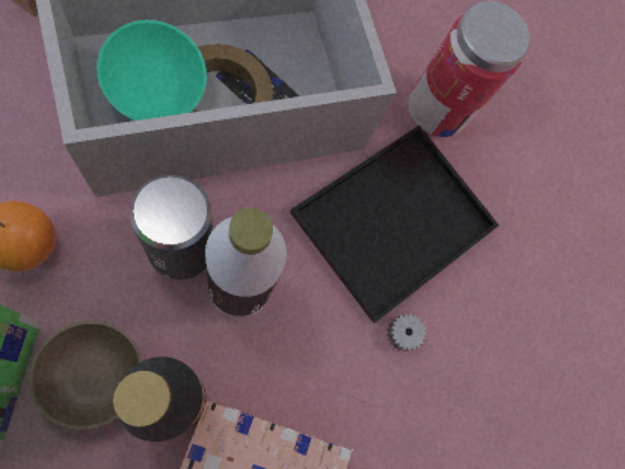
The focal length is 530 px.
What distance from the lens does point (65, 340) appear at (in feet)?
1.614

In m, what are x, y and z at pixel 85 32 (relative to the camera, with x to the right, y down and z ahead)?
(-0.250, -0.221, 0.599)

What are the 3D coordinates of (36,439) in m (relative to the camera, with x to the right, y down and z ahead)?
(-0.252, 0.188, 0.478)

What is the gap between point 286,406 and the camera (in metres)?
0.523

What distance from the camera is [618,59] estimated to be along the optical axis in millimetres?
736

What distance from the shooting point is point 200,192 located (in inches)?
17.60

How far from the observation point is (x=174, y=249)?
0.433 meters

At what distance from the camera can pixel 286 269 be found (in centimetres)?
56.6

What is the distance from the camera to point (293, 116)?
503 millimetres

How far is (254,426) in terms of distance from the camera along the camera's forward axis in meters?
0.454

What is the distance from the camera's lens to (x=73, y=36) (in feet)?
1.948
